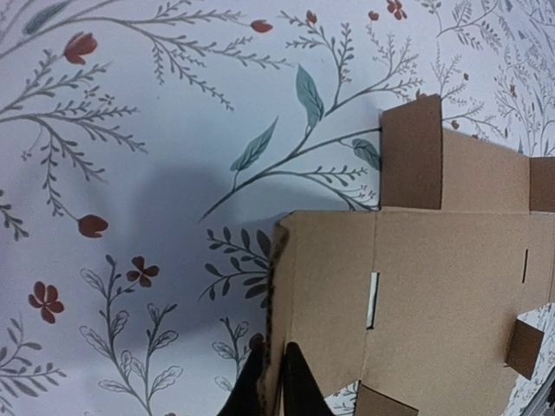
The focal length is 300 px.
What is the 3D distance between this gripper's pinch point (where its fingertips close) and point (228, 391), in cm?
4.4

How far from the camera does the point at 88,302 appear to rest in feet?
0.32

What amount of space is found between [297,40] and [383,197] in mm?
85

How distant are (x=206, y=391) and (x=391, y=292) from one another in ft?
0.33

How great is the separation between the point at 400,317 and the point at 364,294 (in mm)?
31

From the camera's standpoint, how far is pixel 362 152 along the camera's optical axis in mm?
134

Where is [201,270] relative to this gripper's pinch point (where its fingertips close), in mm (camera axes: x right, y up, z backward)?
(-29, 26, -19)

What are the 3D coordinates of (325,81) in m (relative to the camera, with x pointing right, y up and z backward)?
(0.023, 0.057, -0.128)

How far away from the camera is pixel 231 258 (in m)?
0.12

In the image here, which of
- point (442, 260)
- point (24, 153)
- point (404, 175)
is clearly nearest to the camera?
point (24, 153)

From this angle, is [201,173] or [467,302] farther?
[467,302]

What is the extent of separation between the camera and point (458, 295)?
0.16 meters

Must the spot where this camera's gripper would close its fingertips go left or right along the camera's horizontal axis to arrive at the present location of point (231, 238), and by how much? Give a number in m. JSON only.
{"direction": "left", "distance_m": 0.018}

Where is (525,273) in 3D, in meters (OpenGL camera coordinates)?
(0.222, -0.062, -0.193)

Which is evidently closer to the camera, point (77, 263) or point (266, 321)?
point (77, 263)

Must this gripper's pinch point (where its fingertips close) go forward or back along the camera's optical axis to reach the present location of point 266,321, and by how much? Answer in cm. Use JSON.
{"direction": "forward", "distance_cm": 2.6}

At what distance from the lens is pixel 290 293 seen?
0.393 feet

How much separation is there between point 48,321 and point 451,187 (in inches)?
8.40

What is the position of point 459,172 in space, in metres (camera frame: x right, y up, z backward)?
(0.111, 0.019, -0.154)

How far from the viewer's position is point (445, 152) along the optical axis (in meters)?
0.15

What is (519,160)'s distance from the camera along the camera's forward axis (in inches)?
7.24

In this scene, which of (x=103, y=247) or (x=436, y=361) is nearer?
(x=103, y=247)

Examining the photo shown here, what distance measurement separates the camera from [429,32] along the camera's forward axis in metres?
0.15

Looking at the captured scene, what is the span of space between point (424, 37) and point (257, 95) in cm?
12.3

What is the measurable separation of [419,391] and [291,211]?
15.1 centimetres

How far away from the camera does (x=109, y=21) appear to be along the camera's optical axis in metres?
0.10

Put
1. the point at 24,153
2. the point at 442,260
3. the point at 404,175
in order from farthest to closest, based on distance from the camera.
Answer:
1. the point at 442,260
2. the point at 404,175
3. the point at 24,153
